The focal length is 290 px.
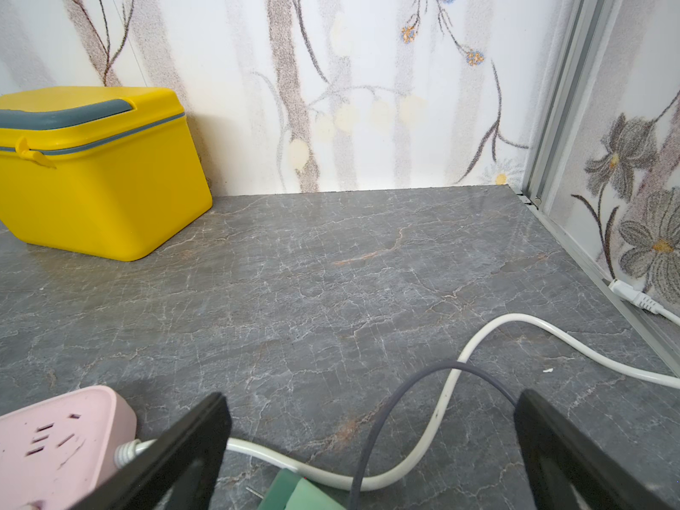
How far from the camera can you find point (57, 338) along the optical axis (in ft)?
0.958

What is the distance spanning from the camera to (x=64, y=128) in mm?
281

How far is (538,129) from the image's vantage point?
0.420m

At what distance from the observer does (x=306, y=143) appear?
1.542ft

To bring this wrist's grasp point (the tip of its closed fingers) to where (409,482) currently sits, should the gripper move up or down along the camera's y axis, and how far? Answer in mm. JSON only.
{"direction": "down", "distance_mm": 77}

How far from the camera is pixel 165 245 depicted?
398 mm

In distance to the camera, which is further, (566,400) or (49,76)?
(49,76)

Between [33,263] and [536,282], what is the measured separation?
1.942 feet

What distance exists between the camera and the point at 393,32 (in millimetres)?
383

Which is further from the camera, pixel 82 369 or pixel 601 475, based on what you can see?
pixel 82 369

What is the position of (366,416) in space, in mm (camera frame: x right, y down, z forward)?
(20, 105, 201)

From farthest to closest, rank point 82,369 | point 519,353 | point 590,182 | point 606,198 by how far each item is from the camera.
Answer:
1. point 590,182
2. point 606,198
3. point 82,369
4. point 519,353

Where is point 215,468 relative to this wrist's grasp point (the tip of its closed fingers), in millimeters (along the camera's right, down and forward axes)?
(-48, 13, -2)

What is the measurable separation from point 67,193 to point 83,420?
0.232 metres

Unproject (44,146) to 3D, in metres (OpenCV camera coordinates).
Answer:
(-0.265, -0.092, 0.284)

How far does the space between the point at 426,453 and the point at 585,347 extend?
0.152 meters

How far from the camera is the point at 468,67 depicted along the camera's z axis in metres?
0.391

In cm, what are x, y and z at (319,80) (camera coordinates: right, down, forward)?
(-2.8, -24.1, 42.2)

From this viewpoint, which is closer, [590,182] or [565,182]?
[590,182]

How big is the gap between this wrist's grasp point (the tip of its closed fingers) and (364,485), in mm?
108

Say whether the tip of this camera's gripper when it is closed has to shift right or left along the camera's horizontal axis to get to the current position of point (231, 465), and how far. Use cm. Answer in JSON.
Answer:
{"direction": "left", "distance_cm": 7.7}

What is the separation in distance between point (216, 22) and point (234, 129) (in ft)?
0.419

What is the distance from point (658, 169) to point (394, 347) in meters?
0.353

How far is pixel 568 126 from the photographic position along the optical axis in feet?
1.297

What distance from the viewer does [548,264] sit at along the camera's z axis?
0.297 m

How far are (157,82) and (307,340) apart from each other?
17.02 inches

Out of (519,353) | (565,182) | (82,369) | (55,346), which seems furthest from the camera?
(565,182)
